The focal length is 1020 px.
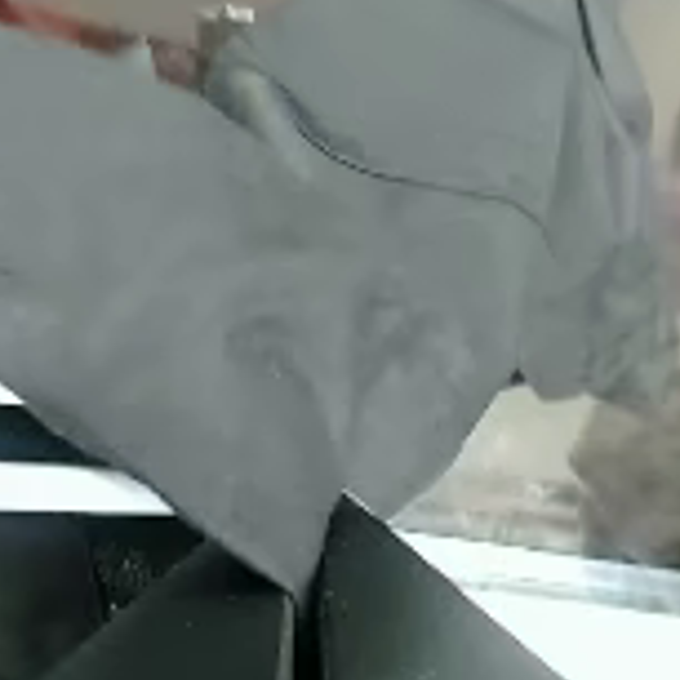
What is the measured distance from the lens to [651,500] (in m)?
0.45

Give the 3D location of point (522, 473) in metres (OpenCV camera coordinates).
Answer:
(0.079, 0.058, 0.441)

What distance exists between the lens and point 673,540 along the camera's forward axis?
0.45 meters

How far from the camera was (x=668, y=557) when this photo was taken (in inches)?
17.88

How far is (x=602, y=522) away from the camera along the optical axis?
0.45 metres

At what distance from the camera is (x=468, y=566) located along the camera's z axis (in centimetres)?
44.8

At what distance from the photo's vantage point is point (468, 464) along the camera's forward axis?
440 millimetres

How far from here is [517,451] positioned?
0.44m

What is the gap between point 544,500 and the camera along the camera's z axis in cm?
44.5

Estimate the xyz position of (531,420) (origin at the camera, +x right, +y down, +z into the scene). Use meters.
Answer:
(0.081, 0.034, 0.436)

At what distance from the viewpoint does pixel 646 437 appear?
44.0 centimetres

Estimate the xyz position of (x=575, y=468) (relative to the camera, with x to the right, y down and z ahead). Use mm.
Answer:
(102, 56, 442)
